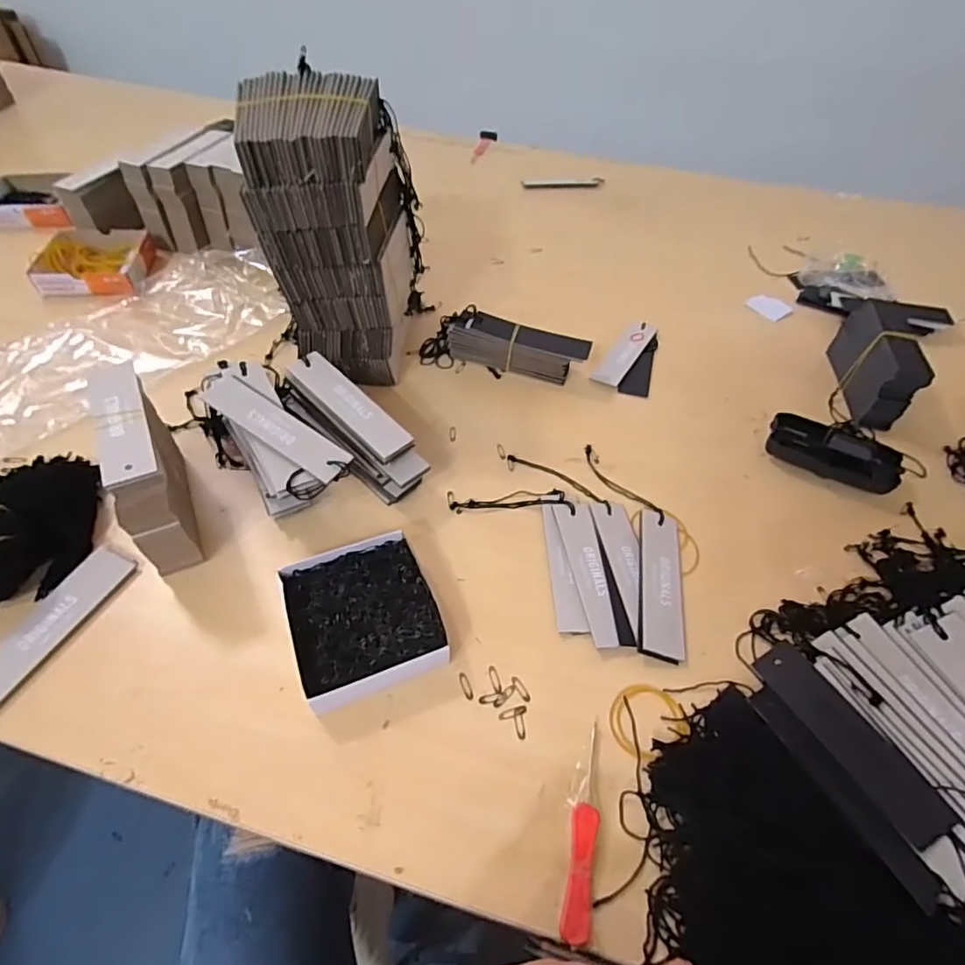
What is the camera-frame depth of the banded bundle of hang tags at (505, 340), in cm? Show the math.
Edges: (435, 332), (589, 357)
Real size across the view ≈ 16.4 cm
Size in the image = √((589 - 435)² + (357 - 332)²) = 156 px
Focal length ≈ 550 px
Distance from the camera = focal length × real size / size in the image = 550 × 16.4 / 156 = 57.8 cm
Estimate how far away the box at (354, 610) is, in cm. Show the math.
Edges: (293, 649), (437, 602)
Real size across the view ≈ 10.8 cm
Size in the image = √((437 - 293)² + (649 - 602)²) = 151 px
Distance from the camera = focal length × real size / size in the image = 550 × 10.8 / 151 = 39.3 cm
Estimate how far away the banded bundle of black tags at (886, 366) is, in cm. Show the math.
Edges: (847, 315), (901, 417)
Real size across the view ≈ 11.8 cm
Size in the image = √((901 - 847)² + (417 - 315)²) = 115 px
Distance from the camera = focal length × real size / size in the image = 550 × 11.8 / 115 = 56.4 cm
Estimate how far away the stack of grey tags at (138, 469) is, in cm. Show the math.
Edges: (121, 364), (164, 575)
Real size across the view ≈ 16.3 cm
Size in the image = √((164 - 121)² + (575 - 364)²) = 215 px
Distance from the camera = focal length × real size / size in the image = 550 × 16.3 / 215 = 41.7 cm
